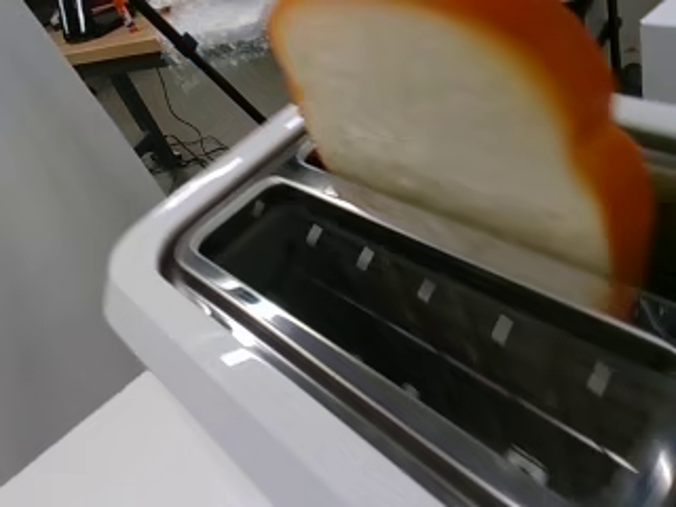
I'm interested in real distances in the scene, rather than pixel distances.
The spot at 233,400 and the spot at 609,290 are 9 cm apart.
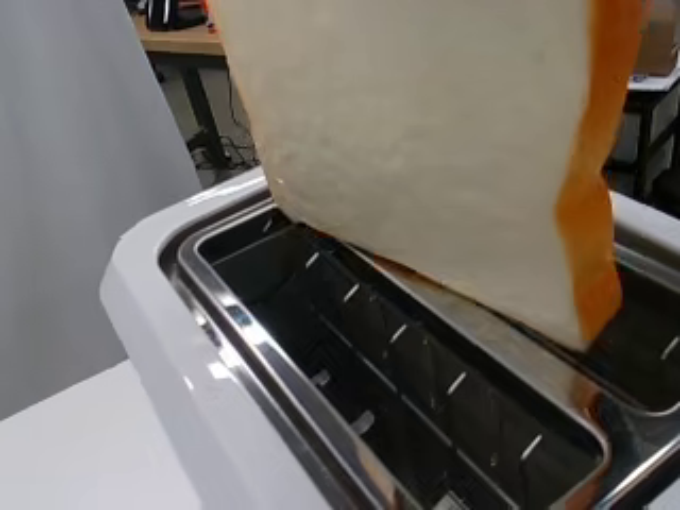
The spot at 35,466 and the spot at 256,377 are 37 cm apart.
